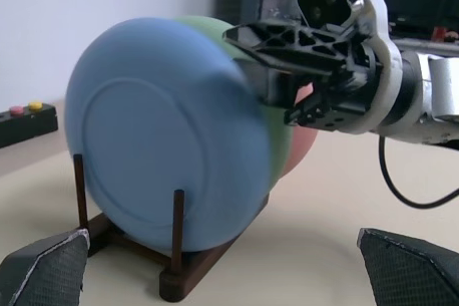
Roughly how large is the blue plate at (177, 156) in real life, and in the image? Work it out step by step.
True span ~ 17.2 cm
Endpoints: (114, 27), (221, 243)
Apparent span = sqrt((221 - 114)**2 + (243 - 27)**2) = 241 px
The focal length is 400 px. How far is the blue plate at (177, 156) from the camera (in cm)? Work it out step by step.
Depth = focal length * true span / apparent span = 400 * 17.2 / 241 = 28.5 cm
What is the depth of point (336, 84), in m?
0.24
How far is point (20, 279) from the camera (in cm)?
6.8
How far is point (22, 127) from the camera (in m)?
0.58
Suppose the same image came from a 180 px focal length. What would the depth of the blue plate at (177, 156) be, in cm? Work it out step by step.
Depth = focal length * true span / apparent span = 180 * 17.2 / 241 = 12.8 cm
